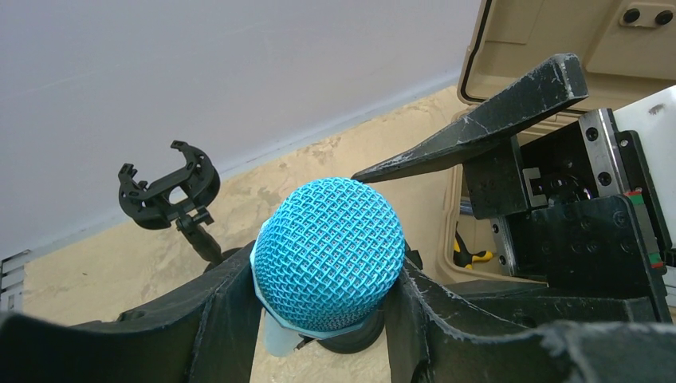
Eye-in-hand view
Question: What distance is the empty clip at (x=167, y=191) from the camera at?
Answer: 0.368 meters

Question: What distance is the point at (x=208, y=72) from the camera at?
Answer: 0.504 meters

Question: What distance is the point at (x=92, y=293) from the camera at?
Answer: 0.515 meters

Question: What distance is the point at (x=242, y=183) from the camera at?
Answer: 0.619 meters

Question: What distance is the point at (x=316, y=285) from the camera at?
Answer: 0.091 meters

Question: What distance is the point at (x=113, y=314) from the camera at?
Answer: 0.494 meters

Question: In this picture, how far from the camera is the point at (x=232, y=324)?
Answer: 0.097 meters

